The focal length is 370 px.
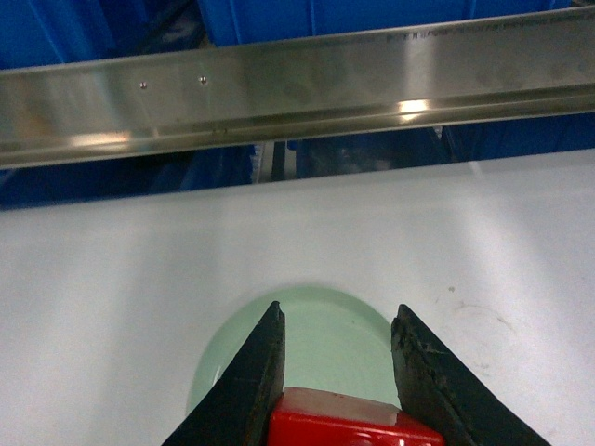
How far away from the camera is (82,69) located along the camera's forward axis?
1.087 feet

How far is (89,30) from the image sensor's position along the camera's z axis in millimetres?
328

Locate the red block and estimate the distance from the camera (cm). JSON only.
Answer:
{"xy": [353, 418], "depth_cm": 7.3}

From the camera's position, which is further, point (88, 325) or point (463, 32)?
point (88, 325)

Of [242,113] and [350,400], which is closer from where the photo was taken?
[350,400]

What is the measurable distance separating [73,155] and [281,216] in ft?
0.77

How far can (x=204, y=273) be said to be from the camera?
1.298ft

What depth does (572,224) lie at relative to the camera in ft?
1.29

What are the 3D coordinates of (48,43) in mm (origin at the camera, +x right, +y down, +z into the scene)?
(-221, -165, 324)

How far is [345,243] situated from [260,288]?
10.2 centimetres

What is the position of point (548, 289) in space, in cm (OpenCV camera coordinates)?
(23.3, 5.5, 34.9)

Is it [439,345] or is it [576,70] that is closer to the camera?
[439,345]

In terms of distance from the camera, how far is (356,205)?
0.44 meters

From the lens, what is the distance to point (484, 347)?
320 mm

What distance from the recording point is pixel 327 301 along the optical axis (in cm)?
35.2

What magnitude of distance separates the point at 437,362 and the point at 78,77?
0.39 m

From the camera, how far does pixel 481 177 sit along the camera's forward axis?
44.7cm

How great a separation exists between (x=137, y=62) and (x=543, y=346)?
43.3 centimetres
